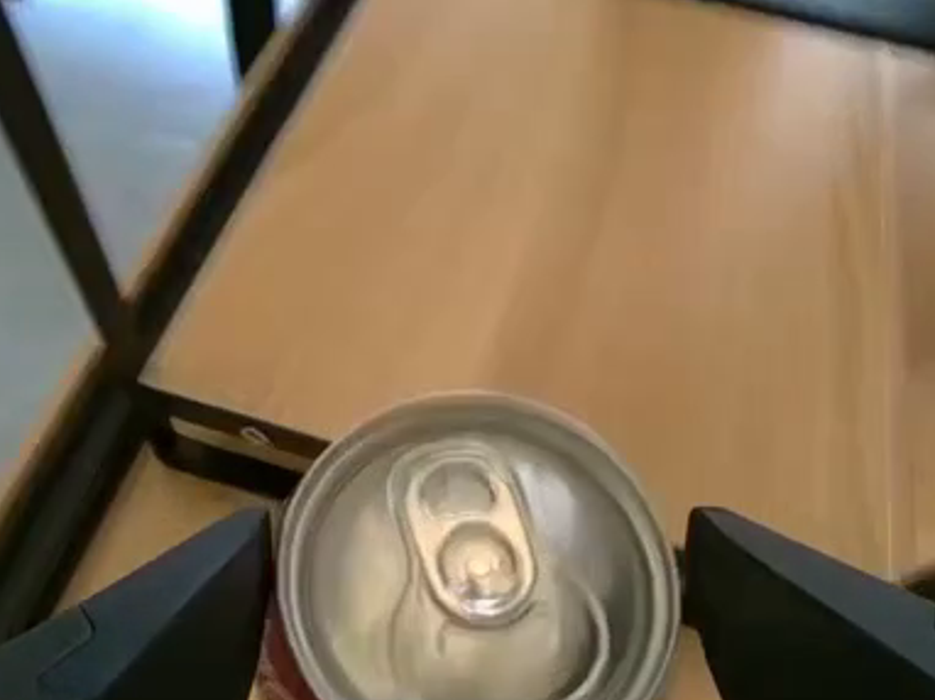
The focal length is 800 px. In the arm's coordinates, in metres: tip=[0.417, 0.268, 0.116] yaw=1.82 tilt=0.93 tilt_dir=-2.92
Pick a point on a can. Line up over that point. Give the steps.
Can: at (476, 618)
Where the gripper would land: (471, 540)
Offset right in the picture ≈ 0.000 m
Offset up in the picture ≈ -0.012 m
Picture right, in the arm's axes = (cos(yaw), sin(yaw)) = (cos(1.82), sin(1.82)) = (-0.247, 0.969)
Picture up, in the arm's axes = (-sin(yaw), cos(yaw)) = (-0.969, -0.247)
Move = offset right · picture right + offset up · picture up = 0.000 · (-0.247, 0.969) + (-0.012) · (-0.969, -0.247) = (0.012, 0.003) m
Target = tip + move = (0.417, 0.268) + (0.012, 0.003) = (0.429, 0.271) m
Length of the move = √(0.012² + 0.003²) = 0.012 m
Lined up already (within 0.02 m)? 0.012 < 0.02, so yes
